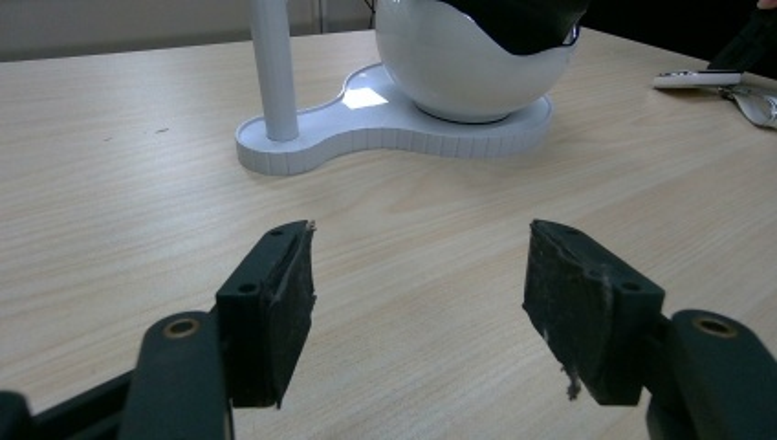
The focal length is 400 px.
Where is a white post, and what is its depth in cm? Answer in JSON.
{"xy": [268, 54], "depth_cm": 21.7}
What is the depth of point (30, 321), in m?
0.149
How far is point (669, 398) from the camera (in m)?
0.062
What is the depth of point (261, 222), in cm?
20.5
